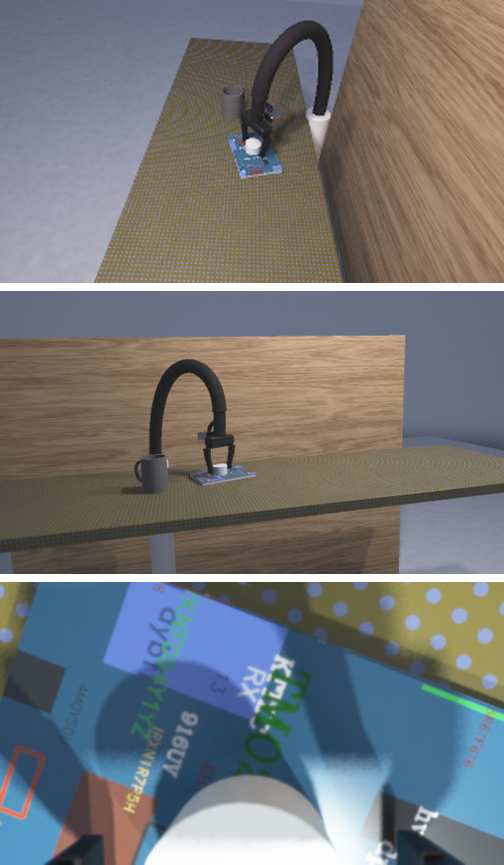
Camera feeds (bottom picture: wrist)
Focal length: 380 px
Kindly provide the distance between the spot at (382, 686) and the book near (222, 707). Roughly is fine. Roughly 5cm
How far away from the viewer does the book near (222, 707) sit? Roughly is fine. Roughly 11cm
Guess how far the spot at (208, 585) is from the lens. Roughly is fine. Roughly 12cm
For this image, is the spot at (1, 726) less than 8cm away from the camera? Nope
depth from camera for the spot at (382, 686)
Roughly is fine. Roughly 11cm
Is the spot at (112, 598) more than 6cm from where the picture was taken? Yep
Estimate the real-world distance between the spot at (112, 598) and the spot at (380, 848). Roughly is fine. Roughly 10cm
